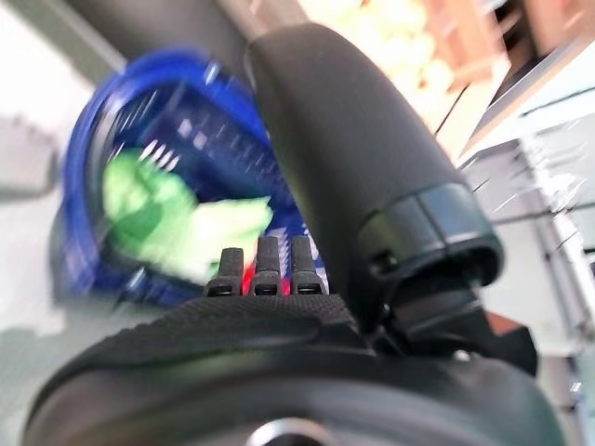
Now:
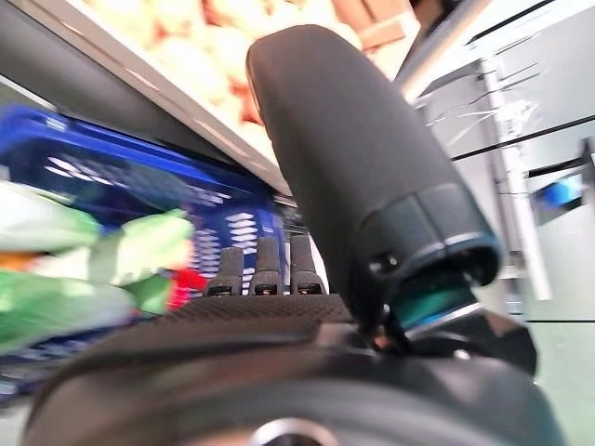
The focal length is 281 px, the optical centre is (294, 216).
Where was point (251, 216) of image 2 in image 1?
hidden
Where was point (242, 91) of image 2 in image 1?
hidden
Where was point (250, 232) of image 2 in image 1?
hidden
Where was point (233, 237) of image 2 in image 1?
hidden
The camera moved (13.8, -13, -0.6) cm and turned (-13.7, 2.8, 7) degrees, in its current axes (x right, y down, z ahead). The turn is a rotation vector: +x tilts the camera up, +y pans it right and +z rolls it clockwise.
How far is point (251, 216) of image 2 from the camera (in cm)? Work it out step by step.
In image 1: hidden, so can't triangulate
Depth by eye ~ 53.9 cm
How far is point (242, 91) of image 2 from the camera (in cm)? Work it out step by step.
In image 1: hidden, so can't triangulate
Depth by eye ~ 39.2 cm
